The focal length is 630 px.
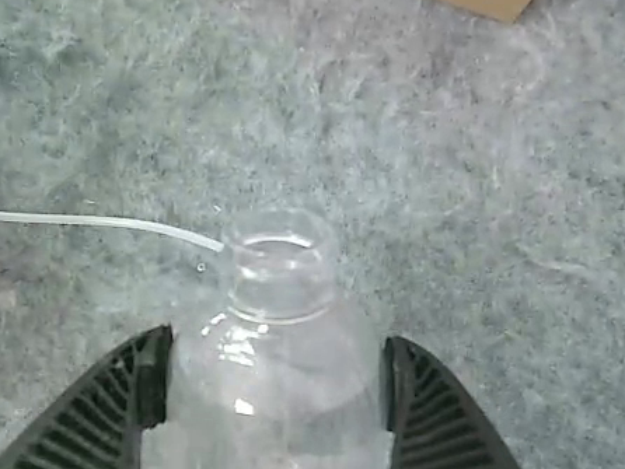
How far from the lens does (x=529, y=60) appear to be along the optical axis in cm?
23.0

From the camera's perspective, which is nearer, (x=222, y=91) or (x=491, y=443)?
(x=491, y=443)

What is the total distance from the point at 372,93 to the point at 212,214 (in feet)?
0.23

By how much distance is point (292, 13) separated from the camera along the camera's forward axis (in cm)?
23.1

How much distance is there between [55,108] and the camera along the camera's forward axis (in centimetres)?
22.4

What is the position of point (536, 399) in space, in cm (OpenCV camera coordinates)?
(7.4, 5.5, 21.4)

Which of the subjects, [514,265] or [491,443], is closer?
[491,443]

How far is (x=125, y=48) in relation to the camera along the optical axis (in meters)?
0.23

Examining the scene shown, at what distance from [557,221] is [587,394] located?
58mm

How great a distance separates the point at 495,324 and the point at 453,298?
0.02m

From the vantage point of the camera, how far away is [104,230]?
0.714 feet

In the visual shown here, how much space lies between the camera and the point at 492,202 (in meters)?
0.22

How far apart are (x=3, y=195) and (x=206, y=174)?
0.07 metres

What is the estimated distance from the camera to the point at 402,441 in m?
0.10

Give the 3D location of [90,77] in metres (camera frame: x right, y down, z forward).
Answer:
(-0.080, -0.057, 0.226)

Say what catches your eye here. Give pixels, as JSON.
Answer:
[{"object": "clear bottle", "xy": [279, 392]}]

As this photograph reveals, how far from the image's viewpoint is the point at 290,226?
0.22 m
